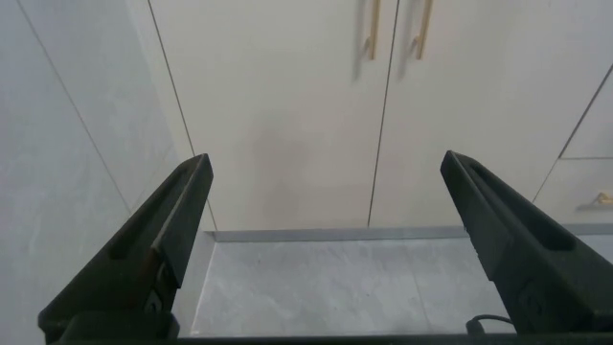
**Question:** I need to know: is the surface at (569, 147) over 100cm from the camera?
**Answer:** No

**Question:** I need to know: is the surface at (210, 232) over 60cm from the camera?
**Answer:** Yes

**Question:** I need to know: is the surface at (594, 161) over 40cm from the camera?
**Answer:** Yes

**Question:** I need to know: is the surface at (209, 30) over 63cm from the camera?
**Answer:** No

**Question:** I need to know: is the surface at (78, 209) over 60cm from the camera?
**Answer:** No

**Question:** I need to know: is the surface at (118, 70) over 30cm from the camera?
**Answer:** Yes

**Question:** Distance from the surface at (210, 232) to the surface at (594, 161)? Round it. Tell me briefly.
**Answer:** Straight-line distance, the surface at (594, 161) to the surface at (210, 232): 95cm.

